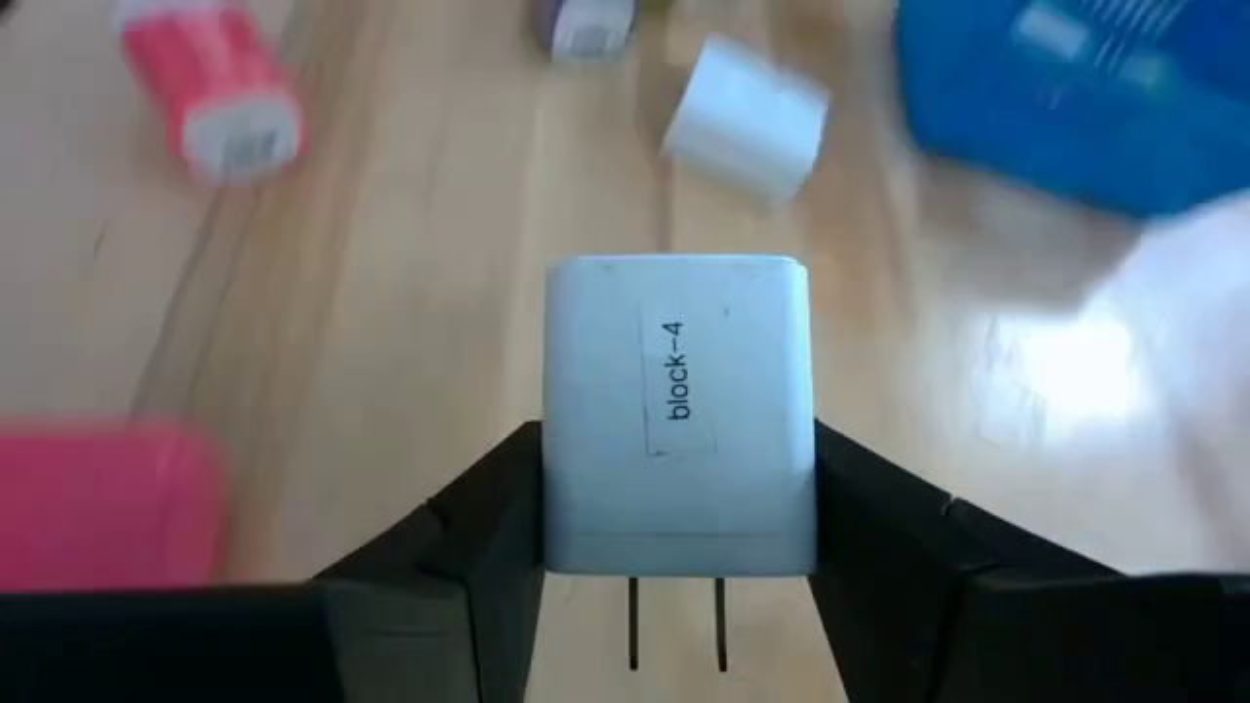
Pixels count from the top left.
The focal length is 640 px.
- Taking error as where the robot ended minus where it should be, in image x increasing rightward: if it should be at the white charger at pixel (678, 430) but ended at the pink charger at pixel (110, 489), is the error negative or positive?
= negative
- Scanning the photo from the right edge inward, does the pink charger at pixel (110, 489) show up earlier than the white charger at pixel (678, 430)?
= no
